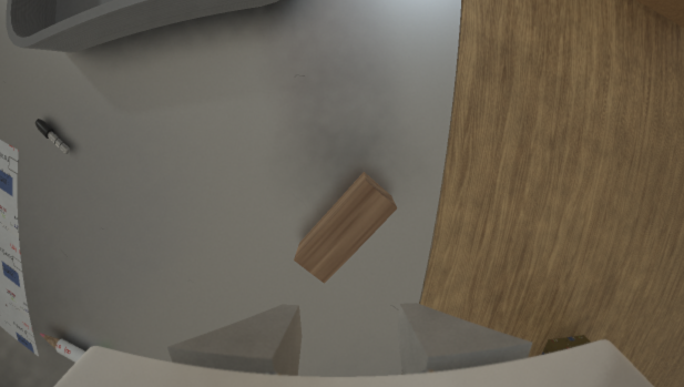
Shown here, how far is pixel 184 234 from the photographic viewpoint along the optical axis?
9.92 inches

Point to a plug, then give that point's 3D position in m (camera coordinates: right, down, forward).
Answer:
(51,135), at (-0.257, -0.048, 0.225)

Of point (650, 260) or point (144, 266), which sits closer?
point (144, 266)

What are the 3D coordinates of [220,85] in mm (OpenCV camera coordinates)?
(-86, -75, 223)

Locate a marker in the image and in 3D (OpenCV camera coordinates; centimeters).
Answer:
(64,347), at (-32.1, 18.1, 28.0)

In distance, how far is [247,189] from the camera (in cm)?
24.1

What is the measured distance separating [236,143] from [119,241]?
0.14 meters

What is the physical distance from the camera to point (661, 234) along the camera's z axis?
950mm

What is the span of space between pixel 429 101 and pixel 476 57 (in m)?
0.73

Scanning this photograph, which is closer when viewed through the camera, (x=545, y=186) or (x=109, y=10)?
(x=109, y=10)

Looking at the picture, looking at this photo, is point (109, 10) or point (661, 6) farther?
point (661, 6)

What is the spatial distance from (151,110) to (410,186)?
0.660ft

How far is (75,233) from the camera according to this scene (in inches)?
10.07

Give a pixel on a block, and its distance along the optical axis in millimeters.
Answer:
(345, 227), 216 millimeters

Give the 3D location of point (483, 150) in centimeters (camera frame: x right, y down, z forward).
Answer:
(39.1, -11.7, 88.7)

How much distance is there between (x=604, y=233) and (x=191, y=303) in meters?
1.25

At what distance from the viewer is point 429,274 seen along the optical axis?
3.230ft

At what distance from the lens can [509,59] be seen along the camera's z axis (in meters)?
0.82

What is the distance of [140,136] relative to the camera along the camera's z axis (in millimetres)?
232

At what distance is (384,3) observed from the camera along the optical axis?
20.7 cm
